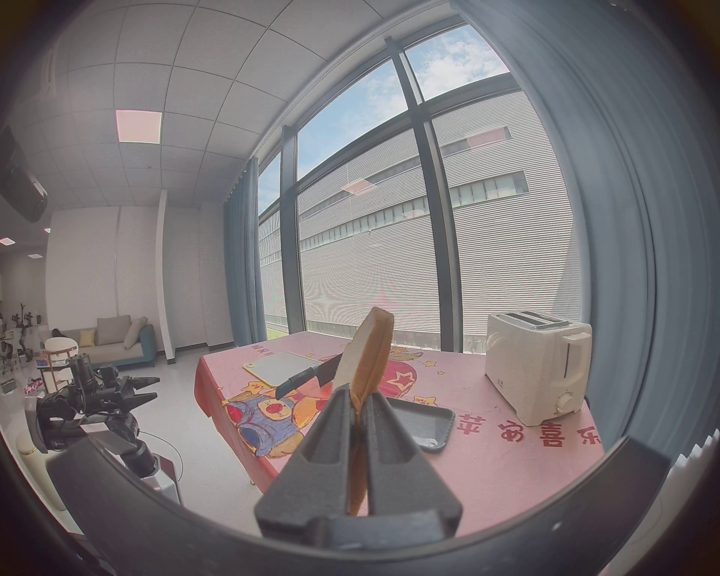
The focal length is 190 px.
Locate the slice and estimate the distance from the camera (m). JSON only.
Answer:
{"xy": [368, 353], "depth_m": 0.090}

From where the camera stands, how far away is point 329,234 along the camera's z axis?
5.150 feet

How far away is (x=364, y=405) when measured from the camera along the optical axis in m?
0.078

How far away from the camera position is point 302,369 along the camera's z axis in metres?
0.575

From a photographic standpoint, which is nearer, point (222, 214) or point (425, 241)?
point (425, 241)

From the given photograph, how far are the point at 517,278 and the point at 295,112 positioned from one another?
2537 mm

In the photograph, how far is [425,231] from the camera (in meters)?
1.017

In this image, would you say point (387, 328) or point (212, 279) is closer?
point (387, 328)

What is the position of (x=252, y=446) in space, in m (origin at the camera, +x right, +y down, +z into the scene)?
(-0.181, 0.272, 0.246)

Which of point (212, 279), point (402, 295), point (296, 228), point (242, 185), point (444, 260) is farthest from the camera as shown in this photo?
point (212, 279)

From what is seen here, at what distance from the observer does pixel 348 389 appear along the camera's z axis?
0.086 meters

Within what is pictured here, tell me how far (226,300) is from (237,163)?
2419 millimetres

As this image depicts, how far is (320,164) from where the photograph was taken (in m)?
1.495

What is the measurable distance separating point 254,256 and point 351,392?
2544mm

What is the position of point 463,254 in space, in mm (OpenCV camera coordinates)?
(524, -163, 901)

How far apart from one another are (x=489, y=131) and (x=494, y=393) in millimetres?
1147

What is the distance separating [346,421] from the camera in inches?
2.51

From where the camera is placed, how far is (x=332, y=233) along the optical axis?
154.1 cm
